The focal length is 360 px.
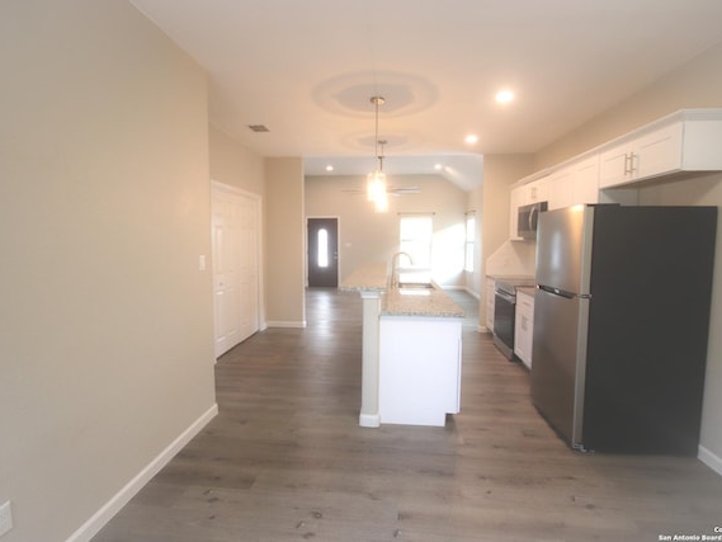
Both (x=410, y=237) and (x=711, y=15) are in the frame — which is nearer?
(x=711, y=15)

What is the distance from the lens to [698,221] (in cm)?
225

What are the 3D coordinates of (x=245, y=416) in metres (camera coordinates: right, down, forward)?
(-0.93, 1.18, 2.92)

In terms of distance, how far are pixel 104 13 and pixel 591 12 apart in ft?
8.38

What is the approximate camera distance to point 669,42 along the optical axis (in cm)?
228

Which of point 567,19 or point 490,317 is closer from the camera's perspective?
point 567,19

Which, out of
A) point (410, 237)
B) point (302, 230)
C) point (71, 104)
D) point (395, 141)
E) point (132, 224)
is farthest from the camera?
point (410, 237)

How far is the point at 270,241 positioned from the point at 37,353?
426 centimetres

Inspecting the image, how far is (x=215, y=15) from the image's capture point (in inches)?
80.9

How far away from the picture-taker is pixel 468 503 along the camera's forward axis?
6.48ft

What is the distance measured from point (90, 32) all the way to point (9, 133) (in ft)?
2.30

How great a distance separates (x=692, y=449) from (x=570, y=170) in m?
2.45

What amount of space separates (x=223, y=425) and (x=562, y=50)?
360 centimetres

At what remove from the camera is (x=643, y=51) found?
7.85 ft

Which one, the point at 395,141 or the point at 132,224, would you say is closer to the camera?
the point at 132,224

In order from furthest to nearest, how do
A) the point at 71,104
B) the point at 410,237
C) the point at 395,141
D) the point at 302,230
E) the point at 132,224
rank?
the point at 410,237, the point at 302,230, the point at 395,141, the point at 132,224, the point at 71,104

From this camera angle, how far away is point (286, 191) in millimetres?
5580

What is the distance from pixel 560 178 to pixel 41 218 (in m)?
4.13

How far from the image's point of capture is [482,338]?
5.16 meters

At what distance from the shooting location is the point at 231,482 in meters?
2.14

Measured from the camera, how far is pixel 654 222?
2.27 m

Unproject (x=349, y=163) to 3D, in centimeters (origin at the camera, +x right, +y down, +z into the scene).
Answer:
(-24, -227, 758)

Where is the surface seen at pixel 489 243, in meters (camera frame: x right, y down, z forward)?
(1.91, -0.41, 5.35)
